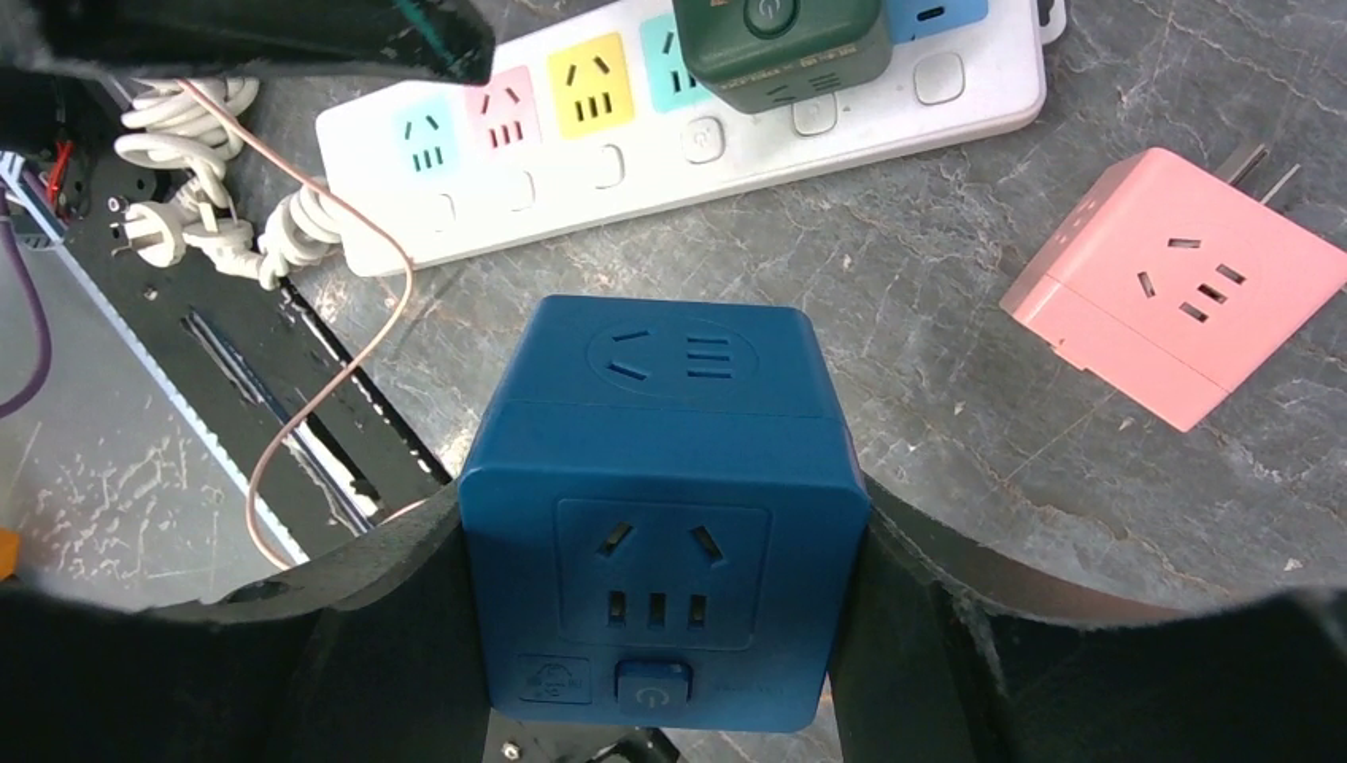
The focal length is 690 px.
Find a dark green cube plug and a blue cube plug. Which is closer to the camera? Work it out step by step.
Dark green cube plug: pixel (774, 51), depth ≈ 18.8 cm
Blue cube plug: pixel (661, 488), depth ≈ 9.6 cm
Comparison: 9.6 < 18.8
Closer: blue cube plug
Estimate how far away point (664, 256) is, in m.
0.303
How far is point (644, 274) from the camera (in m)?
0.308
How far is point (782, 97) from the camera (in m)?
0.225
